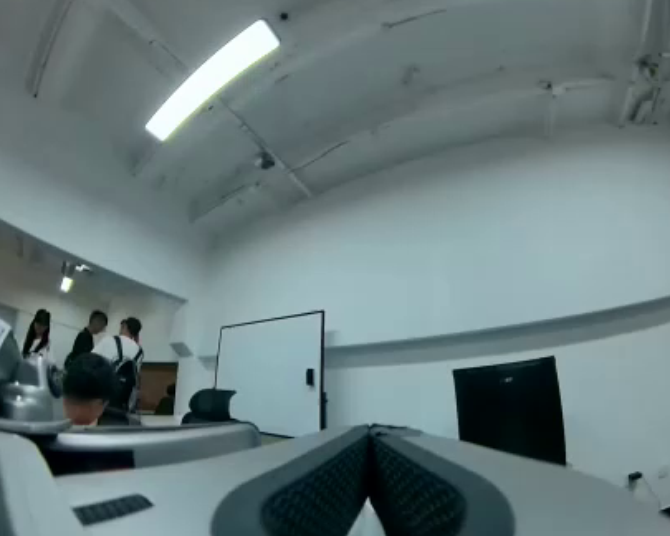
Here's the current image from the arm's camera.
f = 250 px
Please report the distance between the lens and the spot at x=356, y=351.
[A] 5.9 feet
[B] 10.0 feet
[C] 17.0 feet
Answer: [A]
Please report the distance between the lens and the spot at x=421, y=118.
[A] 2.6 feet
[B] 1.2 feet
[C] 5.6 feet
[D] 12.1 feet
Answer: [C]
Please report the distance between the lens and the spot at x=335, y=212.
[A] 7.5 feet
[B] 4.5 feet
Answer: [A]
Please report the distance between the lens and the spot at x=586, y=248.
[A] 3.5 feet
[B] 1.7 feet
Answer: [A]
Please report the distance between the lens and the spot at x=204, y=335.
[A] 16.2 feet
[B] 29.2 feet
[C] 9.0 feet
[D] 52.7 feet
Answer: [C]
